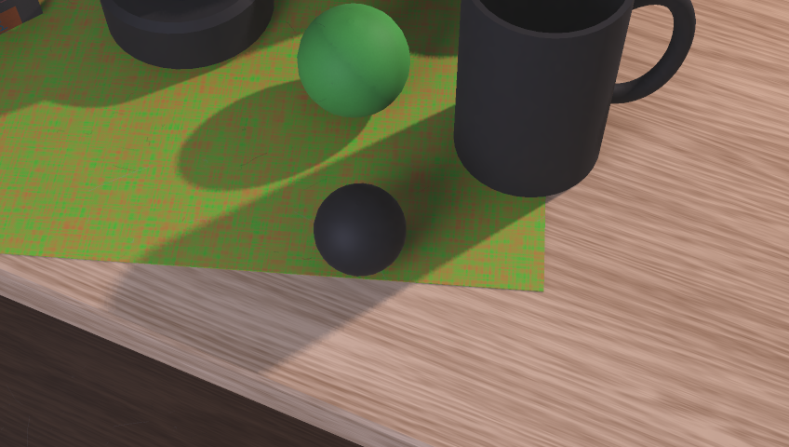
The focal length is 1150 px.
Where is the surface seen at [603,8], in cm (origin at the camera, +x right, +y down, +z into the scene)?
(9.7, -9.9, 53.2)

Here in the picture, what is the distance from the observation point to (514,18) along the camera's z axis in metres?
0.560

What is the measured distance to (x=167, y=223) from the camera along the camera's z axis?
21.94 inches

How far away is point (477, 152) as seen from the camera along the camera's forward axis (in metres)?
0.553

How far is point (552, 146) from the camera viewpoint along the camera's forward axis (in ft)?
1.740

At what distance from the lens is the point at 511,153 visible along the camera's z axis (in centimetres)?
53.8

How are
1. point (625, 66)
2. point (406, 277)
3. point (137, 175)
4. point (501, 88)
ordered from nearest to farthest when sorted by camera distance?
point (501, 88), point (406, 277), point (137, 175), point (625, 66)

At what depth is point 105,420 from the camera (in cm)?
148.5

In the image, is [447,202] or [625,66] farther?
[625,66]

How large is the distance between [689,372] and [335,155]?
20.2 centimetres

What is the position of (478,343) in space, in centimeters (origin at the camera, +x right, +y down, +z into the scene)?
(3.8, 5.4, 52.0)

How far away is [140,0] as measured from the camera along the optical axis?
1.943ft

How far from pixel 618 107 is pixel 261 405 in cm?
98.9

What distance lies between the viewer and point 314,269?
1.778 ft

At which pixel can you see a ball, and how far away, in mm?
(359,229), 507 mm

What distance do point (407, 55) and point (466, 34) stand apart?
2.78 inches

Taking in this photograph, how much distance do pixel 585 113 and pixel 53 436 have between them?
113.6 centimetres
